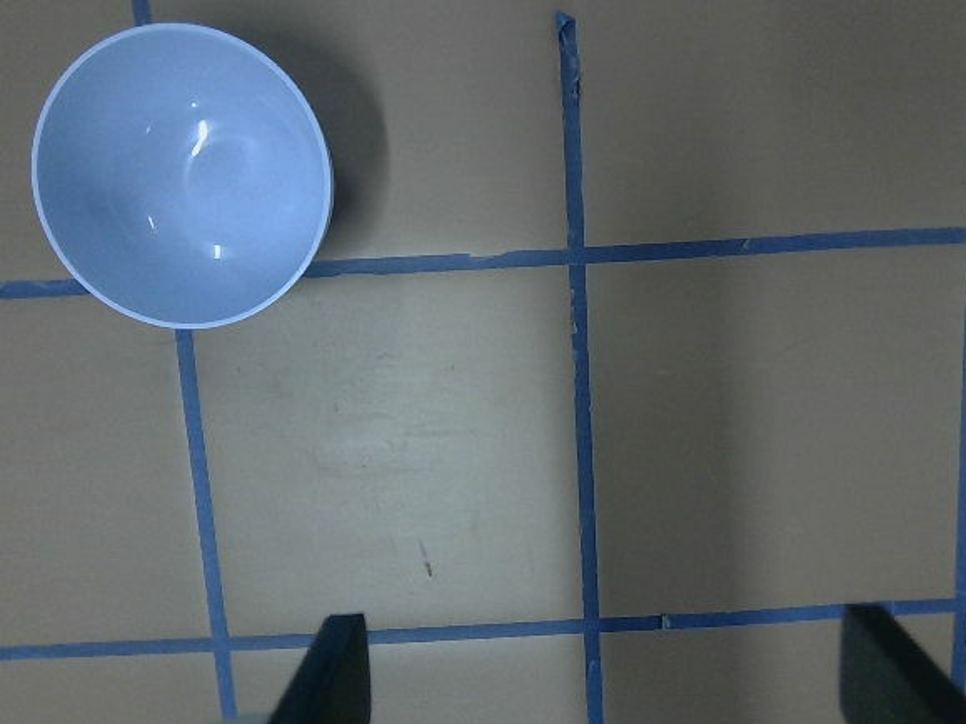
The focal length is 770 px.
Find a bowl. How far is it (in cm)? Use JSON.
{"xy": [184, 181], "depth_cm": 44.4}
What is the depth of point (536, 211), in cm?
46.0
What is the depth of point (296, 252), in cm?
41.8
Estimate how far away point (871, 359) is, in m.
0.476
